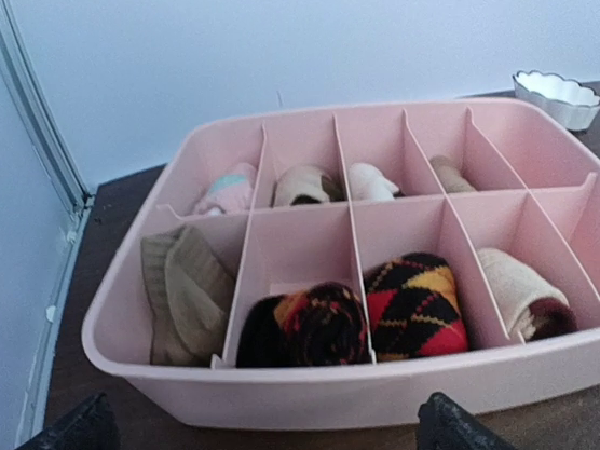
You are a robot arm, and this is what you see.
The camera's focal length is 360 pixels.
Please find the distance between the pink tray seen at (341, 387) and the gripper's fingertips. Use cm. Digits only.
3.6

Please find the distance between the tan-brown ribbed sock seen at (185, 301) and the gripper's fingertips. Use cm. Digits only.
8.5

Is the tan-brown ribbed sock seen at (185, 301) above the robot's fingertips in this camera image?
yes

